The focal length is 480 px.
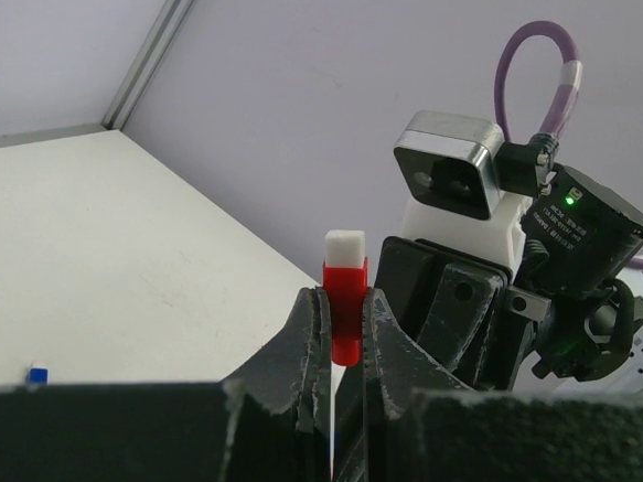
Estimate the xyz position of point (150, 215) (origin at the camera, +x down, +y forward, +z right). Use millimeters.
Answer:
(-36, 696, -241)

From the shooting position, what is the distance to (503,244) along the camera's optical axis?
0.653 ft

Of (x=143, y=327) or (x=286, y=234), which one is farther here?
(x=286, y=234)

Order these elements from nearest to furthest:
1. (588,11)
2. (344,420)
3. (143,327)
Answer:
(344,420) < (143,327) < (588,11)

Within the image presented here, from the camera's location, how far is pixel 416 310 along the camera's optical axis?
20.0 cm

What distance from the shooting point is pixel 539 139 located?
0.612ft

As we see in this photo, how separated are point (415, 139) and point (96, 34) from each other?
660 millimetres

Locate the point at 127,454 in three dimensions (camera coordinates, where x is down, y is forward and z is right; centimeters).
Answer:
(1.6, 3.6, -1.4)

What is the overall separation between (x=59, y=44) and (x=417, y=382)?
0.72m

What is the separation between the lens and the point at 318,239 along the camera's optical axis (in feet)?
2.88

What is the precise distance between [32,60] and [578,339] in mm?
680

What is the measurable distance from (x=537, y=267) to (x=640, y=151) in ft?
1.95

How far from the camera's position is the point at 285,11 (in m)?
0.77

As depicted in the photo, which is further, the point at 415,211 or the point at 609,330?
the point at 609,330

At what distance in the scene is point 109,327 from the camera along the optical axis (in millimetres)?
494

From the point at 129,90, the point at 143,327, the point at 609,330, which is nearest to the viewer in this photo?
the point at 609,330

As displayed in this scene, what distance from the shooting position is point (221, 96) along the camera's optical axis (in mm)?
838

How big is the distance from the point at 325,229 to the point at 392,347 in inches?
30.42

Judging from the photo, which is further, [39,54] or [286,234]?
[286,234]

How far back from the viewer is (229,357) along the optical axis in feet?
1.85

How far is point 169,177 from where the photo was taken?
0.82 meters

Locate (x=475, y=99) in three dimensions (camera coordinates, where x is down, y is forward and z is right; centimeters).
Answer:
(-22.5, 74.7, 24.6)

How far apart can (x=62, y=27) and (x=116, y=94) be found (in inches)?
8.82
